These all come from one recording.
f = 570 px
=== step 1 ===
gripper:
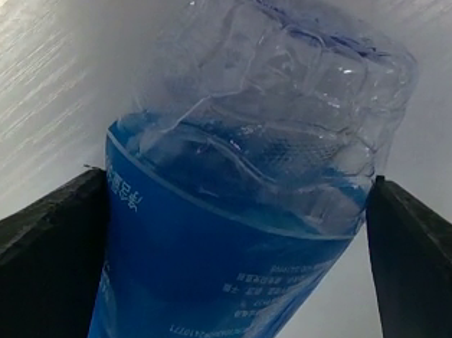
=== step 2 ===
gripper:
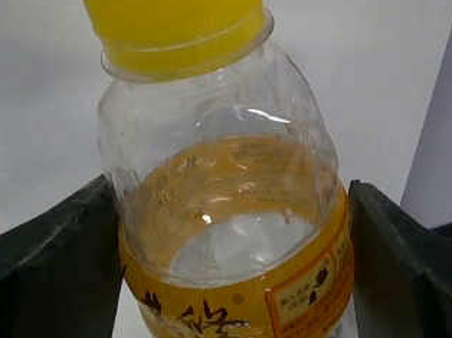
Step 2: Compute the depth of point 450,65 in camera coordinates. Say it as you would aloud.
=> Seventy-two centimetres.
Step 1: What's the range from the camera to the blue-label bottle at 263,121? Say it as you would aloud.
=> Fourteen centimetres.
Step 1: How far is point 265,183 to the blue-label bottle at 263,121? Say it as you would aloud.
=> Two centimetres.
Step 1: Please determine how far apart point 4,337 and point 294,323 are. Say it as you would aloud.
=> Thirteen centimetres.
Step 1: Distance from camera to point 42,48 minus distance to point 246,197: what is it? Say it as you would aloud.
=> Three centimetres.
